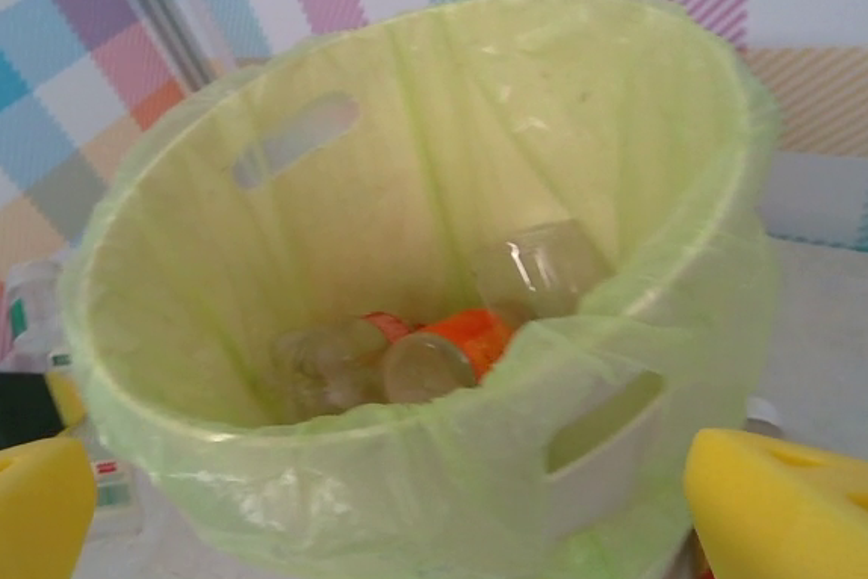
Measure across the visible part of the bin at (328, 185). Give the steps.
True size ≈ 24.6 cm
Edge pixels: (62, 291), (771, 298)
Size in pixels = √((771 − 62)² + (298 − 291)²) = 709 px
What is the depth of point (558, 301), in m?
0.409
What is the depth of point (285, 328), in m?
0.377
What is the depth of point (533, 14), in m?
0.300
